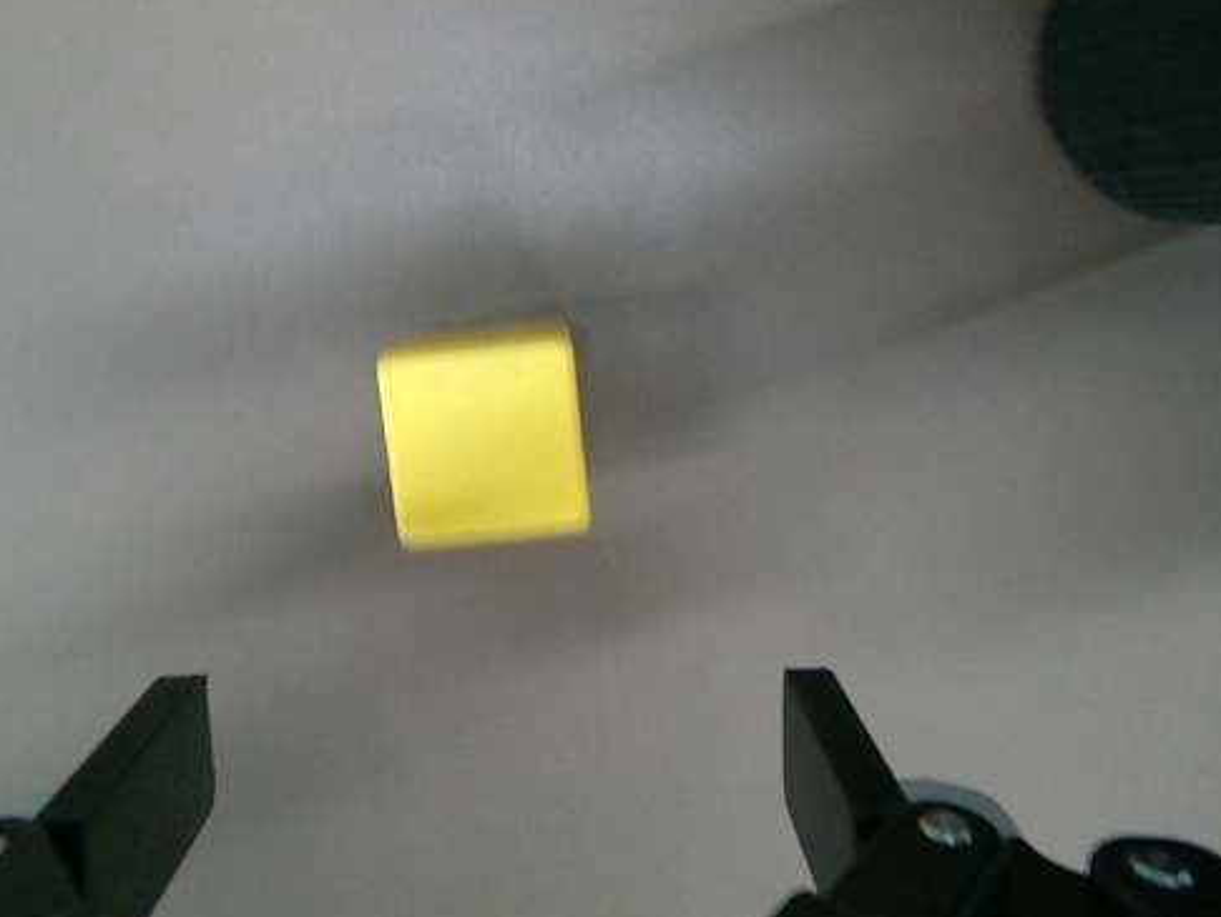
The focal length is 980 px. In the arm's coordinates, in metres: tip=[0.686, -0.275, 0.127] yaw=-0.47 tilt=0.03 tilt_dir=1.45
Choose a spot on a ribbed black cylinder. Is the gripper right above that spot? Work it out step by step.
Ribbed black cylinder: at (1209, 28)
Going straight down, the gripper lands at: (519, 538)
Gap right in the picture ~ 0.156 m
Gap up in the picture ~ 0.121 m
Picture right, in the arm's axes = (cos(yaw), sin(yaw)) = (cos(-0.47), sin(-0.47)) = (0.892, -0.453)
Picture up, in the arm's axes = (-sin(yaw), cos(yaw)) = (0.453, 0.892)
Move = gap right * picture right + gap up * picture up = 0.156 * (0.892, -0.453) + 0.121 * (0.453, 0.892) = (0.194, 0.037) m
New position = tip + move = (0.686, -0.275) + (0.194, 0.037) = (0.880, -0.238) m
Length of the move = sqrt(0.194**2 + 0.037**2) = 0.197 m
Lined up (within 0.02 m)? 0.197 >= 0.02, so no
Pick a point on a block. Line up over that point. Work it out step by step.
Block: at (483, 433)
Going straight down, the gripper lands at: (519, 538)
Gap right in the picture ~ -0.008 m
Gap up in the picture ~ 0.027 m
Picture right, in the arm's axes = (cos(yaw), sin(yaw)) = (cos(-0.47), sin(-0.47)) = (0.892, -0.453)
Picture up, in the arm's axes = (-sin(yaw), cos(yaw)) = (0.453, 0.892)
Move = gap right * picture right + gap up * picture up = -0.008 * (0.892, -0.453) + 0.027 * (0.453, 0.892) = (0.005, 0.028) m
New position = tip + move = (0.686, -0.275) + (0.005, 0.028) = (0.691, -0.247) m
Length of the move = sqrt(0.005**2 + 0.028**2) = 0.028 m
Lined up before moving (within 0.02 m)? 0.028 >= 0.02, so no
